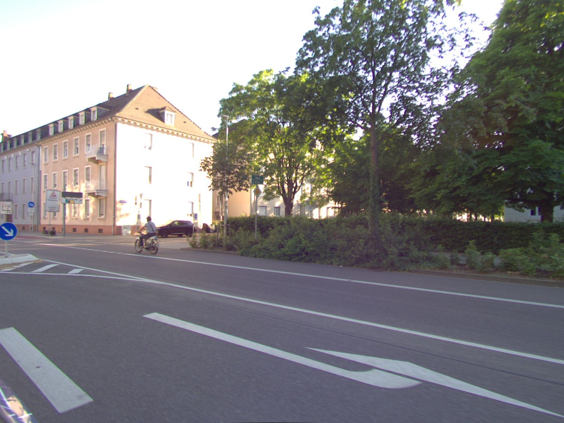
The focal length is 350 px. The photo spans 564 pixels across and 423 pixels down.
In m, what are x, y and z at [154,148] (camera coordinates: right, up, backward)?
(-13.52, 6.46, -37.13)

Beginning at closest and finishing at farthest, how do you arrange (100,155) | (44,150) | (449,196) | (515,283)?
(515,283) → (449,196) → (100,155) → (44,150)

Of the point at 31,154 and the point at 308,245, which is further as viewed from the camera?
the point at 31,154

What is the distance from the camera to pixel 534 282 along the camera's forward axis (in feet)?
29.6

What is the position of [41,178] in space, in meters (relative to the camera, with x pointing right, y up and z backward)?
(-30.89, 4.08, -44.60)

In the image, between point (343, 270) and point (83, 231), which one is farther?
point (83, 231)

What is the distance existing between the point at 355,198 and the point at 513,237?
9.84 metres

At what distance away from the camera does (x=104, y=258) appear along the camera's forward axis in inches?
544

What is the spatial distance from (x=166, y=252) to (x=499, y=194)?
14365 millimetres

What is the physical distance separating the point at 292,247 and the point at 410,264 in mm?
4668

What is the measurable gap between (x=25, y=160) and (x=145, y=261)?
47675 mm

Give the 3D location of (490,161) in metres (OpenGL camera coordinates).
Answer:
(9.16, 2.14, -15.61)

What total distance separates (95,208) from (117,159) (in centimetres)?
607

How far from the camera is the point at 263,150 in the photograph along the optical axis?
1053 inches

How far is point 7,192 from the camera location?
51.7m

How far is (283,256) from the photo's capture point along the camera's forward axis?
548 inches

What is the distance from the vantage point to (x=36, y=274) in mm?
9209

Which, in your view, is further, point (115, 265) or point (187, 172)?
point (187, 172)

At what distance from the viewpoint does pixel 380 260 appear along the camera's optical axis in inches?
460

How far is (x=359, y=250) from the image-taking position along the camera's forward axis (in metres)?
12.2

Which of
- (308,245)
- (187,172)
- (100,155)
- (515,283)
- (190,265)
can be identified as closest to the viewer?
(515,283)

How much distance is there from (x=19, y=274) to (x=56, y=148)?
39724 millimetres

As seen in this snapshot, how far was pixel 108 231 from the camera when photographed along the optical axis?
34197 millimetres
